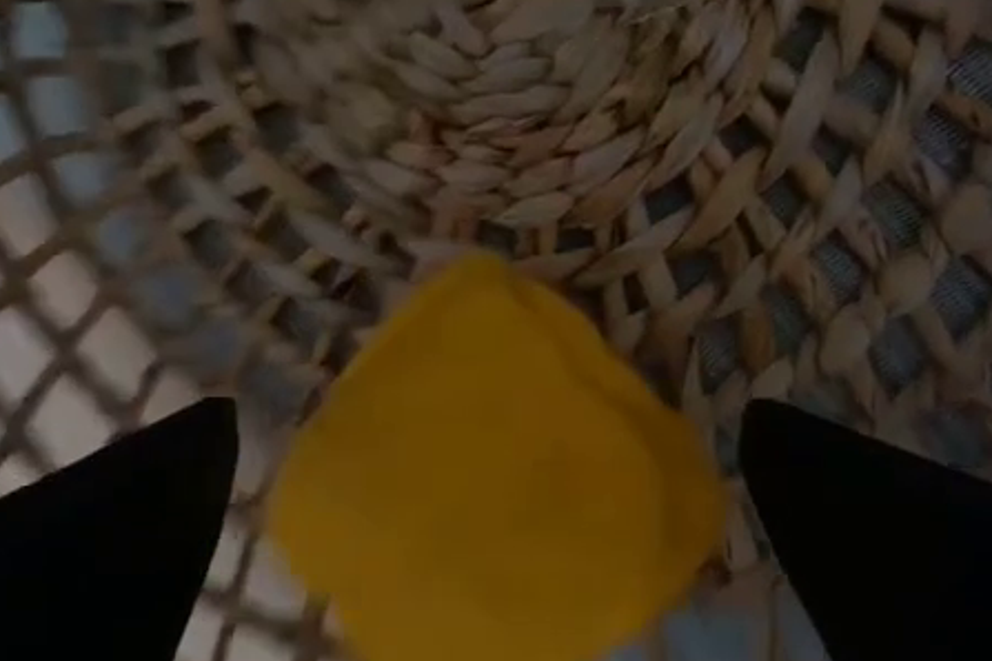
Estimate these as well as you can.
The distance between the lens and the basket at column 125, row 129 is 0.19 meters.
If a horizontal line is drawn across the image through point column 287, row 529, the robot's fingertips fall above it.
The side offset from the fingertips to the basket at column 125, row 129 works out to 0.09 meters to the left.
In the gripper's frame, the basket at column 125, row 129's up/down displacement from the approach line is 0.03 meters up.
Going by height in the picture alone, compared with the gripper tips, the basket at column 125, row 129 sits higher.
